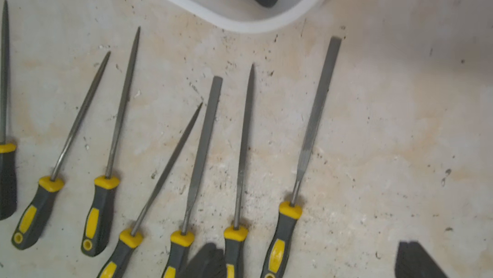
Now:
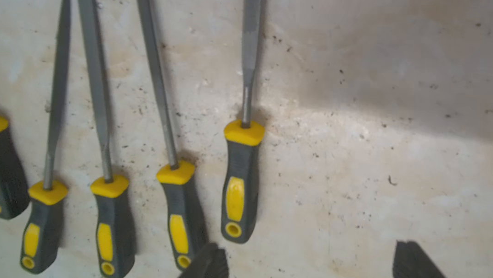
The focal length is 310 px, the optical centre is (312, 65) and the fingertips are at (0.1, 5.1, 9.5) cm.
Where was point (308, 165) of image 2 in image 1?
[325, 238]
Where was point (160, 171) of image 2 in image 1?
[225, 230]
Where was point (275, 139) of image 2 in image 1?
[307, 217]
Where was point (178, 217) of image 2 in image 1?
[231, 266]
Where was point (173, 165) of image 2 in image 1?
[235, 227]
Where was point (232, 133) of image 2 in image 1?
[284, 208]
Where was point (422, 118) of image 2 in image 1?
[398, 215]
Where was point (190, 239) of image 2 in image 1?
out of view
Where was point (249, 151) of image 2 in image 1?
[292, 222]
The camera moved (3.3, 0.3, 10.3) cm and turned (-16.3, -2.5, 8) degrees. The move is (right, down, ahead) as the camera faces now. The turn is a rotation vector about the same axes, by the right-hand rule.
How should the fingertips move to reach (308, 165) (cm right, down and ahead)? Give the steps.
Match in image 1: (325, 238)
Lens distortion: small
With the camera's turn undone = (325, 238) rotated by (16.3, 2.5, -8) degrees = (352, 133)
Parallax in x = 352 - 308 = 44 px
Pixels from centre = 352 - 312 = 40 px
Depth = (focal length * move right - pixels from centre * move ahead) / parallax = (310 * 3.3 - 40 * 10.3) / 44 = (1023 - 412) / 44 = 611 / 44 = 13.9 cm
Right of the camera ≈ -0.2 cm
Down from the camera ≈ 4.1 cm
From the fingertips = (right, down, depth) - fingertips = (-0.2, 4.1, 13.9) - (0.1, 5.1, 9.5) = (-0.3, -1.0, 4.4) cm
Would the fingertips close on that exact spot? no
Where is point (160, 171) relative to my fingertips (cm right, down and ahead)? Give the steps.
Match in image 1: (225, 230)
Lens distortion: small
With the camera's turn undone = (225, 230) rotated by (16.3, 2.5, -8) degrees = (263, 137)
Parallax in x = 263 - 160 = 103 px
Pixels from centre = 263 - 312 = -49 px
Depth = (focal length * move right - pixels from centre * move ahead) / parallax = (310 * 3.3 - (-49) * 10.3) / 103 = (1023 - (-504.7)) / 103 = 1527.7 / 103 = 14.8 cm
Right of the camera ≈ -7.3 cm
Down from the camera ≈ 4.7 cm
From the fingertips = (right, down, depth) - fingertips = (-7.3, 4.7, 14.8) - (0.1, 5.1, 9.5) = (-7.4, -0.4, 5.3) cm
Would the fingertips close on that exact spot? no
